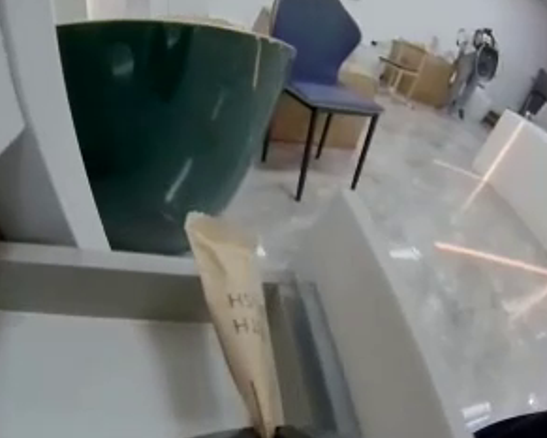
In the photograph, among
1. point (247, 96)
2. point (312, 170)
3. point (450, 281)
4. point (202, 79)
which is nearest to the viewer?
point (202, 79)

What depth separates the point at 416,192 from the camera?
5.079 ft

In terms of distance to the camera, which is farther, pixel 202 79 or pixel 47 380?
pixel 202 79

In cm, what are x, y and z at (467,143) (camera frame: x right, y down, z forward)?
(194.9, -84.9, 267.8)

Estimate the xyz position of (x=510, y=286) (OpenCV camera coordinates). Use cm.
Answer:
(116.0, 26.3, 114.3)

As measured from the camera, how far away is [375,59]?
3065 mm

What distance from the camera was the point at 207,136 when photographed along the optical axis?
44.8 centimetres

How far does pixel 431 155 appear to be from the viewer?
208.2 centimetres

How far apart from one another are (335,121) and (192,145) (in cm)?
130.7

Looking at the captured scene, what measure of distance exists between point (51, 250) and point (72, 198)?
0.034m

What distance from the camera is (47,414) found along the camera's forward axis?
0.107m

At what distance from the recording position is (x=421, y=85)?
3235 mm

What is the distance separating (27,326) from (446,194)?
195.0cm

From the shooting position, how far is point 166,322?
0.184 meters

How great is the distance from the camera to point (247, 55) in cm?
35.9

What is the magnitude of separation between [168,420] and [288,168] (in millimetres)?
1355

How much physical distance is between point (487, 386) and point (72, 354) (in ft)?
3.735

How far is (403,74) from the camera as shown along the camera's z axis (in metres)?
3.086

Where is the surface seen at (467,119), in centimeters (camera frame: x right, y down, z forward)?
(263.2, -148.9, 360.2)

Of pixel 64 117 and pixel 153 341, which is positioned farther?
pixel 153 341

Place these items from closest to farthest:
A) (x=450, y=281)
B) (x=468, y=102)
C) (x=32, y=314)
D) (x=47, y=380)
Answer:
(x=47, y=380), (x=32, y=314), (x=450, y=281), (x=468, y=102)

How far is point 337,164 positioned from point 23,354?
1575 millimetres
